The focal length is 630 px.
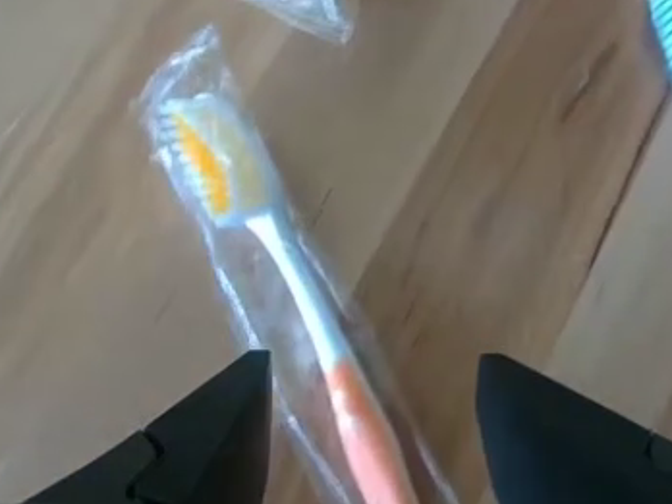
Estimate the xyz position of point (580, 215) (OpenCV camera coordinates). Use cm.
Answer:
(5.7, -0.8, 14.7)

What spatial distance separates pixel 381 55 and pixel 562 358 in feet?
0.274

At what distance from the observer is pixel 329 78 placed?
154 millimetres

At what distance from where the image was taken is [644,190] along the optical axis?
0.149 m

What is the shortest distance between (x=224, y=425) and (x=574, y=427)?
4.3cm

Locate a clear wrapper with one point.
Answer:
(294, 296)

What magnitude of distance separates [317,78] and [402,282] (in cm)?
5.4

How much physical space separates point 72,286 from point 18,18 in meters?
0.071

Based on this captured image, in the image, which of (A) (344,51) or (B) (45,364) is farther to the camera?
(A) (344,51)

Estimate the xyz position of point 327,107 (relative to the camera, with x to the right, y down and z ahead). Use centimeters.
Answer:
(-0.2, -3.5, 15.3)

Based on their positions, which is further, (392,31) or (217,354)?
(392,31)

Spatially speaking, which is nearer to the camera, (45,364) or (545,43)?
(45,364)

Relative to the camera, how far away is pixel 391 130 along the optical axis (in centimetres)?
15.1

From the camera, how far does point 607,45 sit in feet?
0.518

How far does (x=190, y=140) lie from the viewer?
145 mm

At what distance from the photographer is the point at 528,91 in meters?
0.155

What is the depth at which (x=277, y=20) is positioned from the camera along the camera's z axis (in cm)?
15.7

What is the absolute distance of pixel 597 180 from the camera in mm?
150
